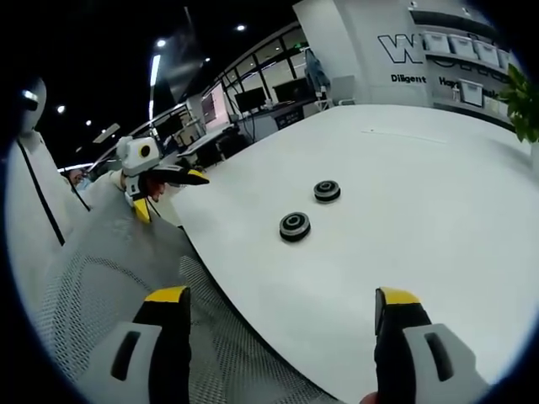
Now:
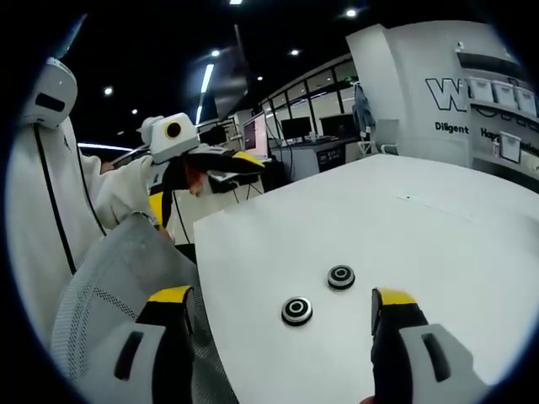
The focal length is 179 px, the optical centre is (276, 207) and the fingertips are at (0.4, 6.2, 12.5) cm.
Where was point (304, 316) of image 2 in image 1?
[302, 228]
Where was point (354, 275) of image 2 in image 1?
[339, 187]
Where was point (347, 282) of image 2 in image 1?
[333, 192]
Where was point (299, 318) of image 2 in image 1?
[297, 230]
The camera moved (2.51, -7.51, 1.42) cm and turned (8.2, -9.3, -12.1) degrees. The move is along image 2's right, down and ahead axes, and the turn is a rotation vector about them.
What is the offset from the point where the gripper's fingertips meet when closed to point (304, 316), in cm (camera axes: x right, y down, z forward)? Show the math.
Same point in image 1: (302, 228)
Lens distortion: too large to triangulate
Depth ≈ 20.0 cm
Right of the camera ≈ 3.6 cm
Down from the camera ≈ 14.3 cm
From the fingertips = (right, down, depth) − fingertips = (3.6, 14.3, 20.0) − (0.4, 6.2, 12.5) = (3.2, 8.1, 7.5) cm
Is that point where the fingertips would close? no
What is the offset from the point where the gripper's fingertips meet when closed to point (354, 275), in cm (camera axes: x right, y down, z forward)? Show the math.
Same point in image 1: (339, 187)
Lens distortion: too large to triangulate
Depth ≈ 24.5 cm
Right of the camera ≈ 12.2 cm
Down from the camera ≈ 10.6 cm
From the fingertips = (right, down, depth) − fingertips = (12.2, 10.6, 24.5) − (0.4, 6.2, 12.5) = (11.8, 4.4, 12.0) cm
Is that point where the fingertips would close? no
